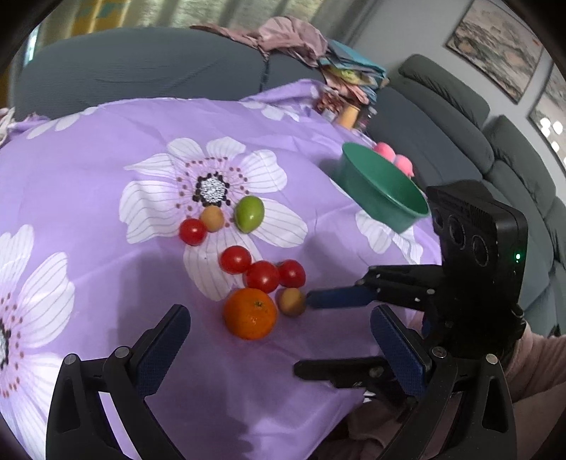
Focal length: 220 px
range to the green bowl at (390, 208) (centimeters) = 29.4
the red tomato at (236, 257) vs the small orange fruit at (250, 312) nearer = small orange fruit
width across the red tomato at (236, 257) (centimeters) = 3.0
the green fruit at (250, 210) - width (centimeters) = 3.3
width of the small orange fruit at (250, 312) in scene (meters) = 0.041
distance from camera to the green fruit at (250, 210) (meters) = 0.230
